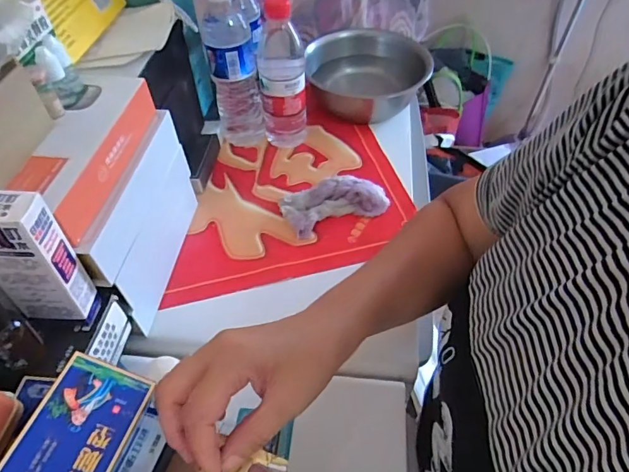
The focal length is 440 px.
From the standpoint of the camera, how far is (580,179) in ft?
0.870

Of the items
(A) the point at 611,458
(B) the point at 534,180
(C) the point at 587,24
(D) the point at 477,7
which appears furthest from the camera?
(D) the point at 477,7

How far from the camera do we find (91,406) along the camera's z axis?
0.960ft

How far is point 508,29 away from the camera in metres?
1.640

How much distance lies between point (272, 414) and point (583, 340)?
183 mm

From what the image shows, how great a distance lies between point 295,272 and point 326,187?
126mm

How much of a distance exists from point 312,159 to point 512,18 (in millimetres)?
1393

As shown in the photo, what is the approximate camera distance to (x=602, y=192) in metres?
0.251

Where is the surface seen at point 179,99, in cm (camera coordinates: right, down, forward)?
(-17.6, -17.8, 57.5)

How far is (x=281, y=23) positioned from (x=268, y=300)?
0.338 m

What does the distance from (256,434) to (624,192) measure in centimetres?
25.3

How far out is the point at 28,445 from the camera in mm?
270

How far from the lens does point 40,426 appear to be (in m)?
0.277

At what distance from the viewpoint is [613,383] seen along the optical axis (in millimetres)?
217

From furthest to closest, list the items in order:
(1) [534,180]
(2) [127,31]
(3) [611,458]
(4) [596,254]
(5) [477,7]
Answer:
1. (5) [477,7]
2. (2) [127,31]
3. (1) [534,180]
4. (4) [596,254]
5. (3) [611,458]

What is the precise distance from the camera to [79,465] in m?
0.273

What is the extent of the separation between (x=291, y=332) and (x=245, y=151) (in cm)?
43.7

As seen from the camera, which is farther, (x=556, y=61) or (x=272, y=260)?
(x=556, y=61)

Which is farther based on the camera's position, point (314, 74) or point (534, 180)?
point (314, 74)

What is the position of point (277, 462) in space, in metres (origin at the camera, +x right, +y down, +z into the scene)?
(-0.023, 0.143, 0.279)

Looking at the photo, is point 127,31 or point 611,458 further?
point 127,31

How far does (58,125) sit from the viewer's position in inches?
16.00

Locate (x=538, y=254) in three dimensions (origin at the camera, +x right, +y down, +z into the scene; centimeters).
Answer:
(14.3, 1.2, 28.1)
